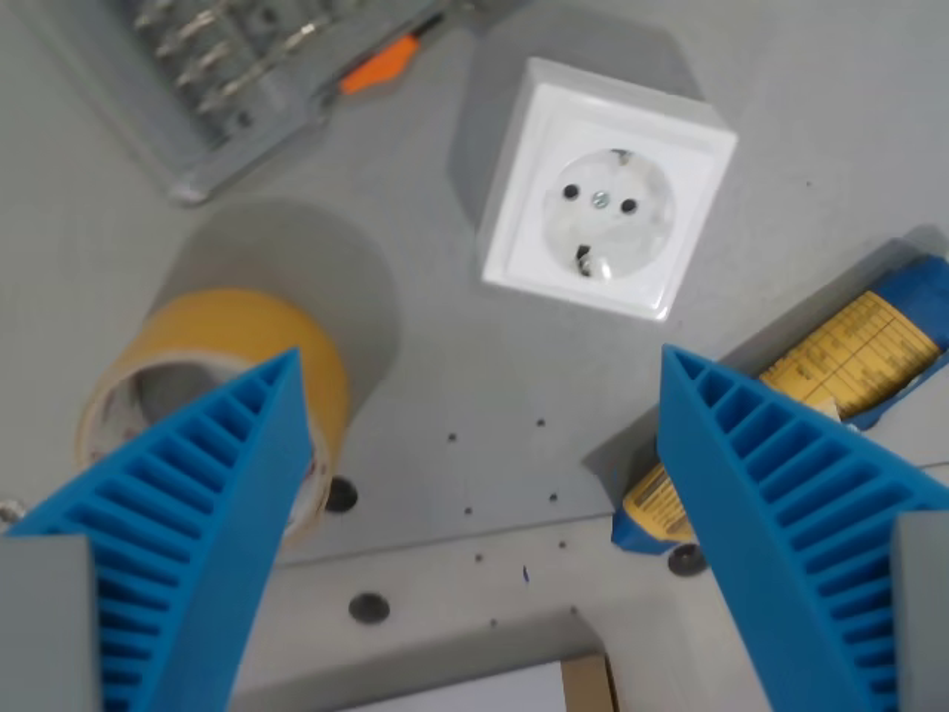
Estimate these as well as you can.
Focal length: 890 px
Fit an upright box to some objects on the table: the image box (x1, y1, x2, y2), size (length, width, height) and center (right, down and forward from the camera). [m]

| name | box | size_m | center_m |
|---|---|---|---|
| white power socket | [479, 59, 737, 320] | [0.062, 0.062, 0.051] | [0.038, -0.055, 0.287] |

